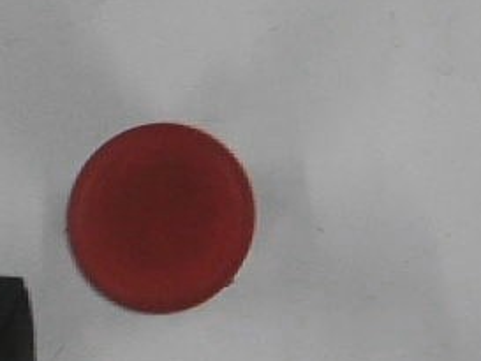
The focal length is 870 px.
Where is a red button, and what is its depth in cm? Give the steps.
Pixel: (162, 201)
Endpoints: (161, 124), (161, 312)
Apparent size = 312 - 124 = 188 px
Physical size ≈ 3.9 cm
Depth = focal length × physical size / apparent size = 870 × 3.9 / 188 = 18.0 cm
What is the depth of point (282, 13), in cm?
26.7
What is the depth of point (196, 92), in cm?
26.0
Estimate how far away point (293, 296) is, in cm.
25.0
